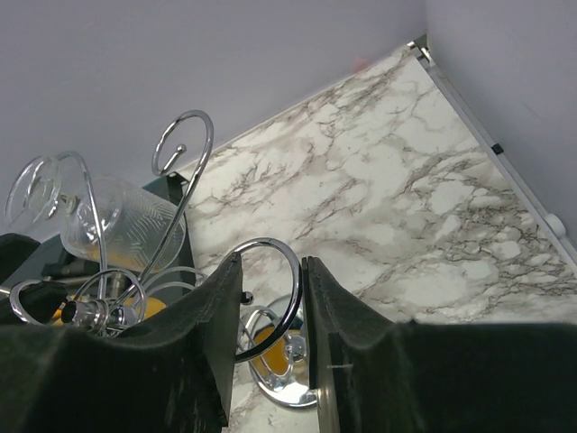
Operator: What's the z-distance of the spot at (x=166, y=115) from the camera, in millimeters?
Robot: ~585mm.
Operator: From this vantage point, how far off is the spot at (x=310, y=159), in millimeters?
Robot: ~576mm.
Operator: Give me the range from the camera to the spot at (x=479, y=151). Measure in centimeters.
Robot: ~47.6cm.
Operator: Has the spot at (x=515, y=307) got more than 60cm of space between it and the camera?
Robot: Nope.
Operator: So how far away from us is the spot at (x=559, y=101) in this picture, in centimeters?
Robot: ~34.5cm.
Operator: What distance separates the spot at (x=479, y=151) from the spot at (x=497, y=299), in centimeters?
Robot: ~19.9cm.
